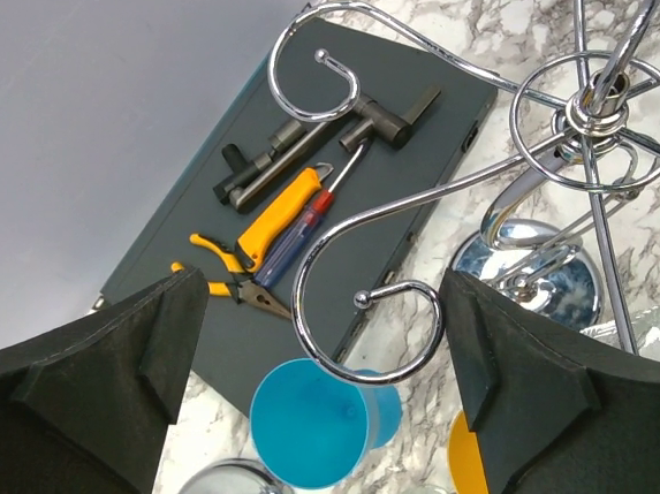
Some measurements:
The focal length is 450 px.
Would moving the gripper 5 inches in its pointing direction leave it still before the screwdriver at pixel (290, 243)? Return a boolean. True
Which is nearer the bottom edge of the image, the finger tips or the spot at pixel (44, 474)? The spot at pixel (44, 474)
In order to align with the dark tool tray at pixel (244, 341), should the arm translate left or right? Left
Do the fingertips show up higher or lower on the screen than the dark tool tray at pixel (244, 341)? Higher
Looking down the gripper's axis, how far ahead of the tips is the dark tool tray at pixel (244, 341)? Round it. 5 inches
